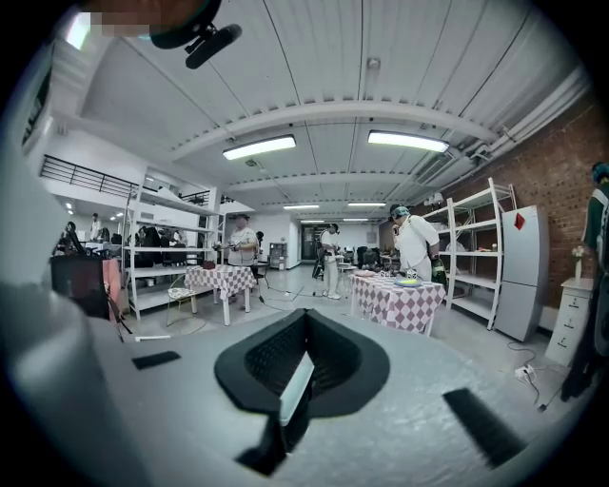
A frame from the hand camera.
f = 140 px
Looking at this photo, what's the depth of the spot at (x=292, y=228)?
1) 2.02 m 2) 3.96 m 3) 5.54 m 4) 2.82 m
3) 5.54 m
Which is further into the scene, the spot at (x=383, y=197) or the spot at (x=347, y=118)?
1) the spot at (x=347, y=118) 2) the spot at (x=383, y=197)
2) the spot at (x=383, y=197)
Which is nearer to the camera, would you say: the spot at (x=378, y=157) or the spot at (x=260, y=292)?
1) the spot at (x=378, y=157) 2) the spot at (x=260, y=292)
1) the spot at (x=378, y=157)
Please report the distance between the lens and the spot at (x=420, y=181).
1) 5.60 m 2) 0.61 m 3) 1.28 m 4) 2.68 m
4) 2.68 m
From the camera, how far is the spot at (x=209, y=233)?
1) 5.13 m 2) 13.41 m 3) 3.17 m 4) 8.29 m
3) 3.17 m
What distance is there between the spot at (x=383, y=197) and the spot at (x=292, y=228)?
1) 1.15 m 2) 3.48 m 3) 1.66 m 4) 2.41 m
2) 3.48 m
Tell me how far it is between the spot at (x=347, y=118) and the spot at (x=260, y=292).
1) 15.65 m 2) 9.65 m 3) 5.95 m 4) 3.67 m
4) 3.67 m
